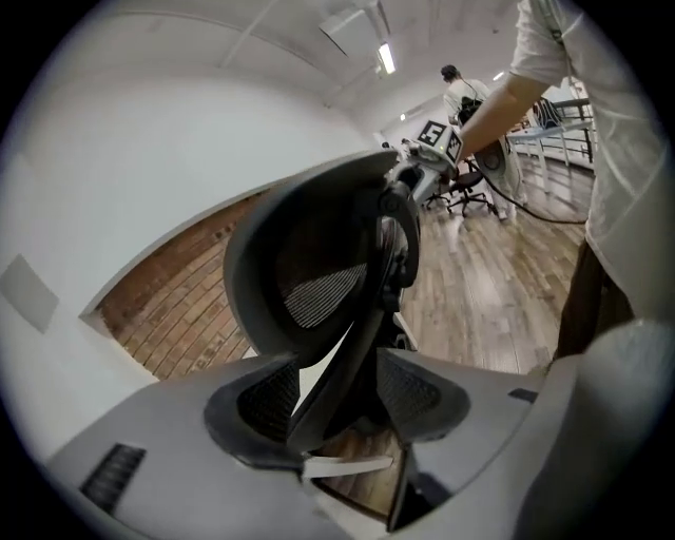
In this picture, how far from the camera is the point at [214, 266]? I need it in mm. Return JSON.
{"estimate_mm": 745}

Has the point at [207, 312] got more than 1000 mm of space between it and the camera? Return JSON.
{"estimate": false}

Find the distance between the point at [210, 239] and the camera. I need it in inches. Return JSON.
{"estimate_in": 29.6}

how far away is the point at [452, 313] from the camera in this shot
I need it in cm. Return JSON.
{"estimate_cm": 106.6}

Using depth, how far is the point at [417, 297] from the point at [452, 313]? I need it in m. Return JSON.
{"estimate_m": 0.393}

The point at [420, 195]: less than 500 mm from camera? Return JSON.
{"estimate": true}

